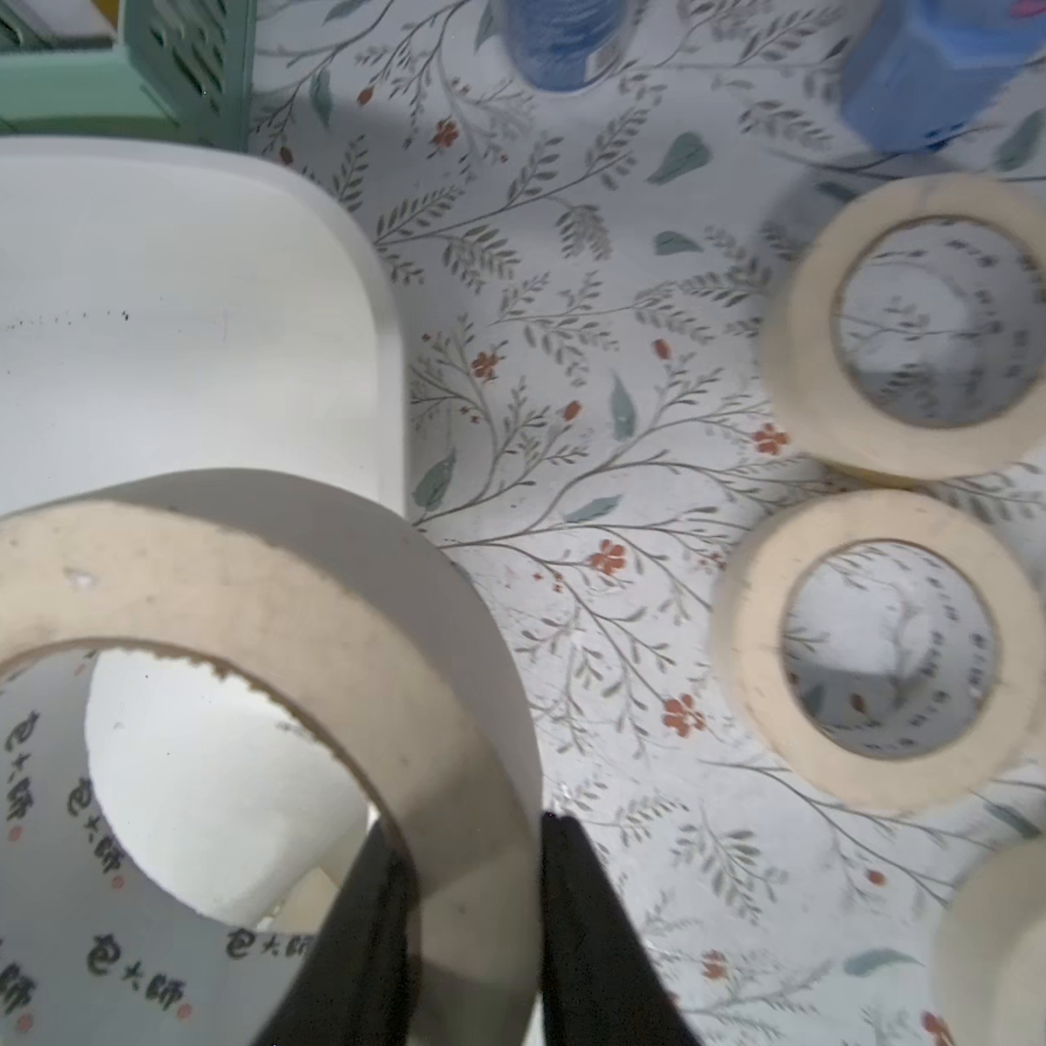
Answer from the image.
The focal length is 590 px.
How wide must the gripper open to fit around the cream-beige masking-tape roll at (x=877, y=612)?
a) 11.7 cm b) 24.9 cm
a
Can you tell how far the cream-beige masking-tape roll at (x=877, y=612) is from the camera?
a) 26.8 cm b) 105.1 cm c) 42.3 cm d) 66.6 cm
a
